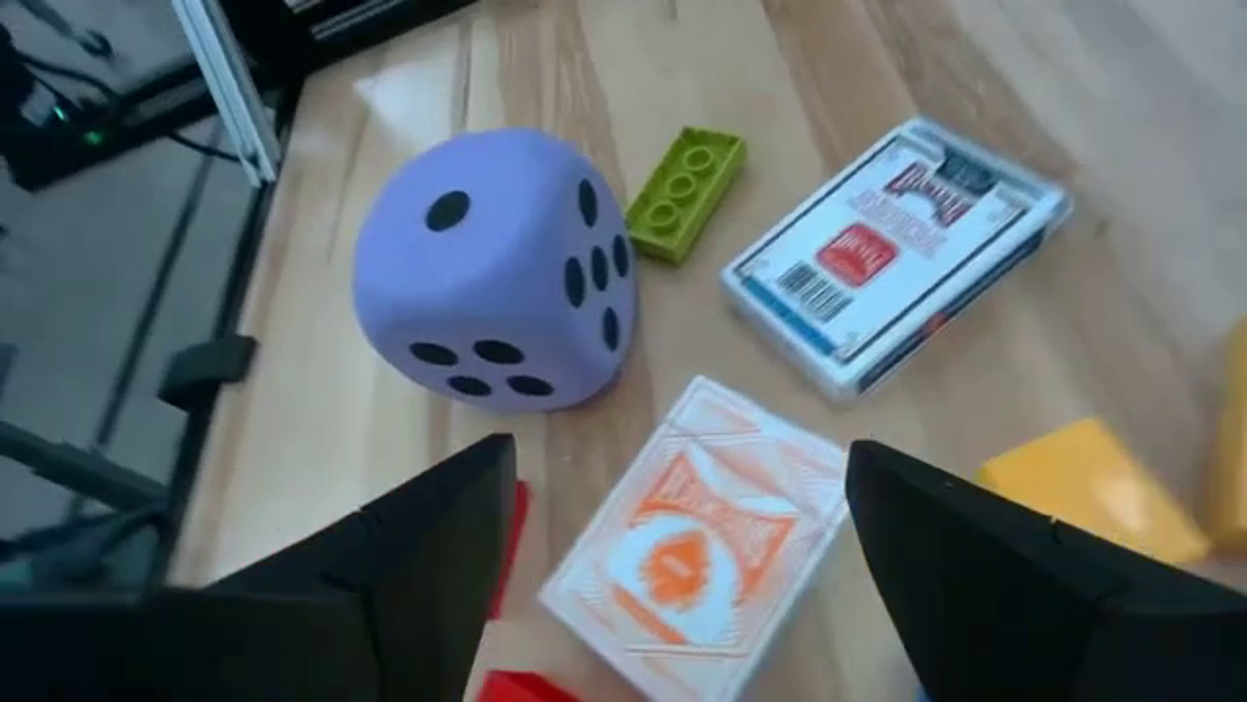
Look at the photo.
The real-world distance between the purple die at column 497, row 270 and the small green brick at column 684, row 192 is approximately 115 mm.
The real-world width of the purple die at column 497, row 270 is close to 103 mm.
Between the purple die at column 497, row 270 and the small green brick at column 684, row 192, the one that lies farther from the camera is the small green brick.
